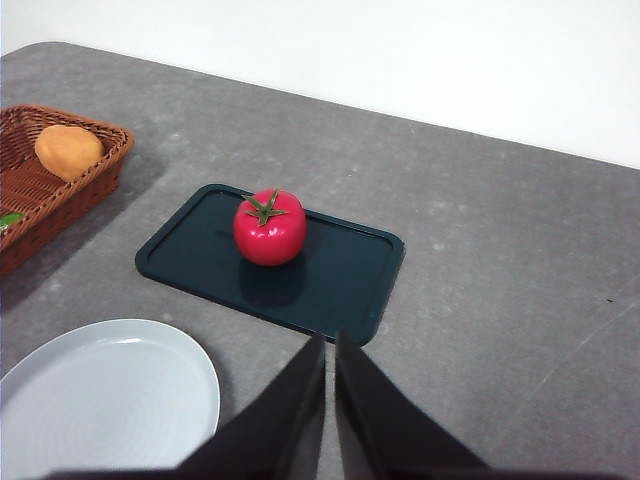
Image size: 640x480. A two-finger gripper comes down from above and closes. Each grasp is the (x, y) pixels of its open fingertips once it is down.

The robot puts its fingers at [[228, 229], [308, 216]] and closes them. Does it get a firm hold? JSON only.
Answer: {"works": true}

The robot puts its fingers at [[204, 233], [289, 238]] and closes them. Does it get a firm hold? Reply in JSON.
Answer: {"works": false, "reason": "finger_hits_object"}

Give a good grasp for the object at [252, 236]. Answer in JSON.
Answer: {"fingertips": [[227, 230], [313, 227]]}

